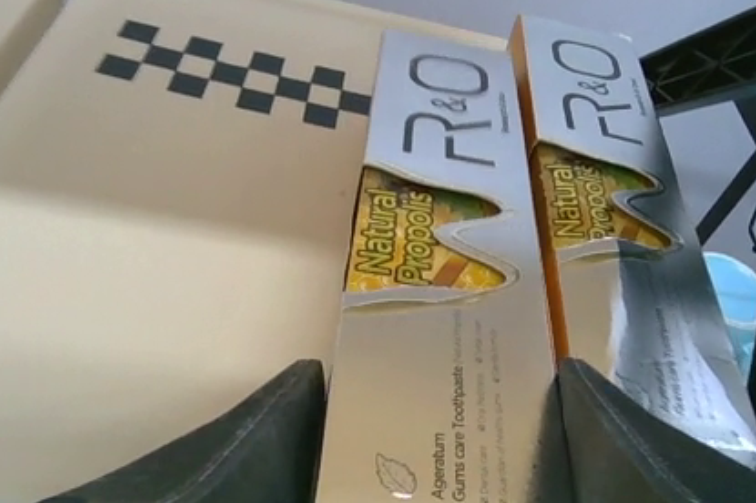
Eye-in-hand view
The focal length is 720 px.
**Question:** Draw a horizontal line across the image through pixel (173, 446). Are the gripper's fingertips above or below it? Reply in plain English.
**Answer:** In the image, the gripper's fingertips are above pixel (173, 446).

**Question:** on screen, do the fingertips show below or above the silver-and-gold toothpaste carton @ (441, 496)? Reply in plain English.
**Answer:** In the shot, the fingertips are above the silver-and-gold toothpaste carton @ (441, 496).

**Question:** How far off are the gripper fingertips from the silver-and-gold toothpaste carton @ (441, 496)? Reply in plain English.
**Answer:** From the fingertips, the distance to the silver-and-gold toothpaste carton @ (441, 496) comes to 29mm.

